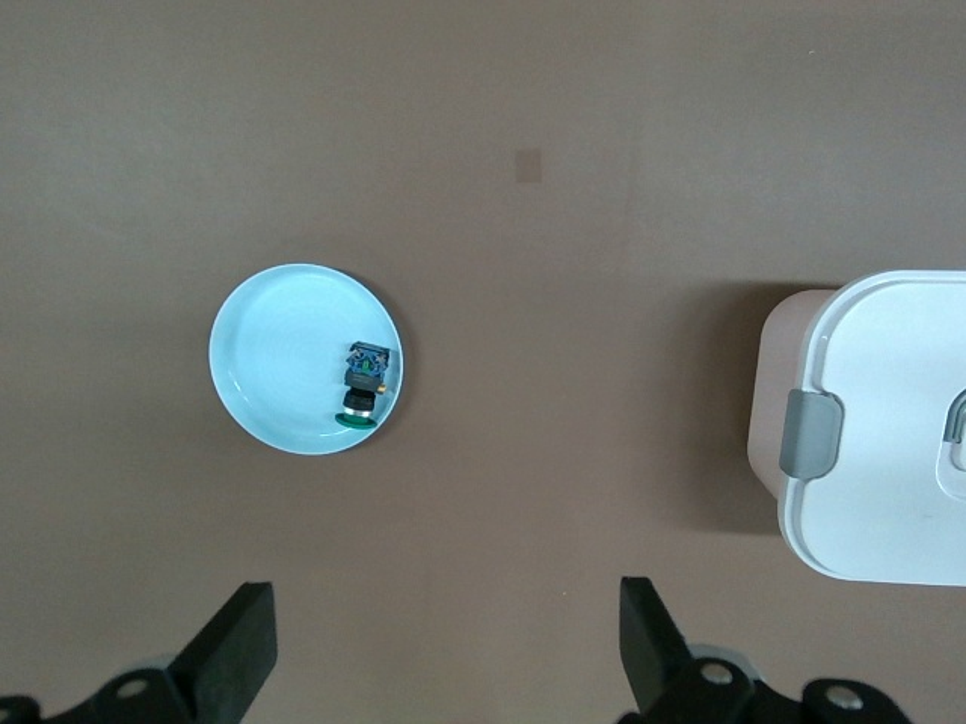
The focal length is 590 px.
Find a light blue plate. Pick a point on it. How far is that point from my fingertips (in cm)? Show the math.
Where the fingertips would meet: pixel (451, 589), depth ≈ 16.4 cm
Light blue plate: pixel (287, 328), depth ≈ 56.1 cm
Forward = object depth − fingertip depth = 56.1 − 16.4 = 39.7 cm
Right of the fingertips ≈ -18.2 cm
Down from the fingertips ≈ -10.1 cm
Straight-line distance = √(forward² + right² + down²) = √(39.7² + (-18.2)² + (-10.1)²) = 44.8 cm
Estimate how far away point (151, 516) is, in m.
0.608
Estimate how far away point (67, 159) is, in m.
0.534
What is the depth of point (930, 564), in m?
0.437
